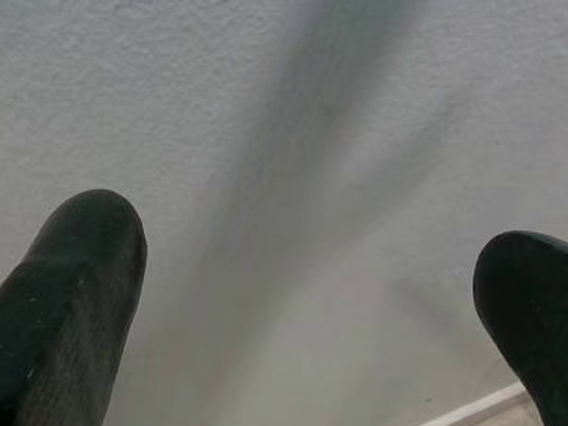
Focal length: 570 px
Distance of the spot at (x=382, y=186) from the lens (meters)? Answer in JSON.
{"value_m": 0.273}
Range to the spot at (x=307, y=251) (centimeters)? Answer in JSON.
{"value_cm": 28.9}
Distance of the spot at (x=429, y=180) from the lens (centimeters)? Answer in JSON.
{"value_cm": 28.6}
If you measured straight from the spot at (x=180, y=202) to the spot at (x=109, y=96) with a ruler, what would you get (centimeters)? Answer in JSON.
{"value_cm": 6.0}
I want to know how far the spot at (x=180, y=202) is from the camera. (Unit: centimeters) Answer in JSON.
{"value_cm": 22.7}
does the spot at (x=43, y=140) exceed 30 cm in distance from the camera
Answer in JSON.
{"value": false}
